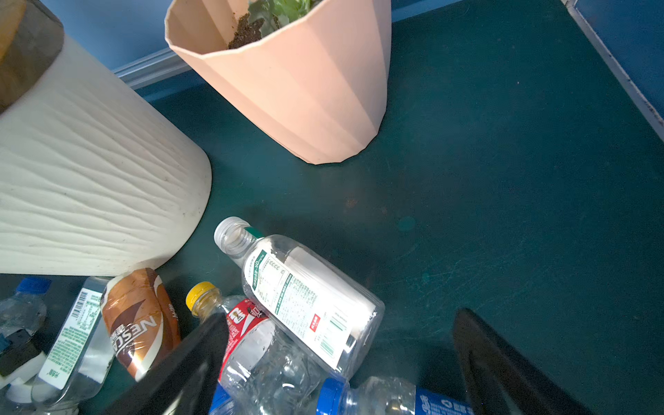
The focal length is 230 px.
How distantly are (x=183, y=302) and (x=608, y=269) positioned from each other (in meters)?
0.441

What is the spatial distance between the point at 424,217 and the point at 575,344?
0.466 feet

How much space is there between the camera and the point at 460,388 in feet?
0.624

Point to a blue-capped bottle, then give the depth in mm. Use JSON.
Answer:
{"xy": [388, 398], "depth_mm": 165}

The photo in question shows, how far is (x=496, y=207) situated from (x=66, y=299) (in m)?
0.614

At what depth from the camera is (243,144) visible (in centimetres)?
38.0

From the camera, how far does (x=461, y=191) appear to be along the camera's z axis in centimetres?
25.0

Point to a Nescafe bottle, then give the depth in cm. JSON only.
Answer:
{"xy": [140, 323], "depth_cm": 24.7}

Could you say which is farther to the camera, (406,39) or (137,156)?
(406,39)

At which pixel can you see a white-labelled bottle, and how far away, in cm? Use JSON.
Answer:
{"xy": [309, 298], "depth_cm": 19.3}

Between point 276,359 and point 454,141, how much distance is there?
0.910 ft

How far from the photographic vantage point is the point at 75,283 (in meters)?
0.372

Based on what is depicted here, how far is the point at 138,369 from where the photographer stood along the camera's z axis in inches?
9.16

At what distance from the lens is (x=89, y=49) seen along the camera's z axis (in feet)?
1.382

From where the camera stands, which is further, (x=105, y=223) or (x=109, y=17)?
(x=109, y=17)

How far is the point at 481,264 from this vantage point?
8.61 inches

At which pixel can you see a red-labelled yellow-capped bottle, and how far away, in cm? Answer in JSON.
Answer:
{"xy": [251, 334], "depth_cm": 20.7}

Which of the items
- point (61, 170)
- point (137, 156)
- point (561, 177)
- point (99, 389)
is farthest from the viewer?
point (99, 389)

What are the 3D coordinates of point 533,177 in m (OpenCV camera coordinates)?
(0.201, -0.011, 0.233)

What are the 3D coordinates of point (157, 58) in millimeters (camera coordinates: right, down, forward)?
(-300, -210, 396)

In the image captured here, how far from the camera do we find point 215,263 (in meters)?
0.309
